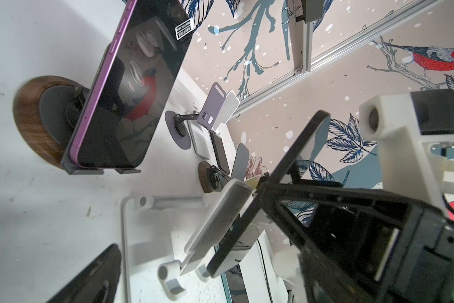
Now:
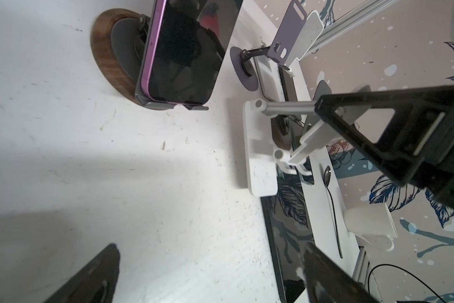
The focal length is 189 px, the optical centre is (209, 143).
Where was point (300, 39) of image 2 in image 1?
[222, 110]
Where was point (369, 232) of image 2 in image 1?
[292, 273]
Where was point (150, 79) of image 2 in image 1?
[81, 148]
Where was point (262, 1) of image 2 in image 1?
[194, 74]
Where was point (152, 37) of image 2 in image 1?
[87, 112]
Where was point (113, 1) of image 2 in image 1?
[47, 68]
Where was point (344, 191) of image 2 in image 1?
[270, 236]
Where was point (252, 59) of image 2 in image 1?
[185, 121]
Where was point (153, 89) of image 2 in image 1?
[82, 157]
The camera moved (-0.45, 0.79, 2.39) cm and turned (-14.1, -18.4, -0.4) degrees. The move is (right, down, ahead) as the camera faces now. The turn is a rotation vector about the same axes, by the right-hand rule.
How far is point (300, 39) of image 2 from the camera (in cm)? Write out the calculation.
In image 1: (222, 110)
Lens distortion: small, but non-square pixels can throw off triangulation
Depth by eye ≈ 35.2 cm
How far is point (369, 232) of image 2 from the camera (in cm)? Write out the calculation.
In image 1: (292, 273)
Lens distortion: small, but non-square pixels can throw off triangulation
Depth by eye ≈ 50.6 cm
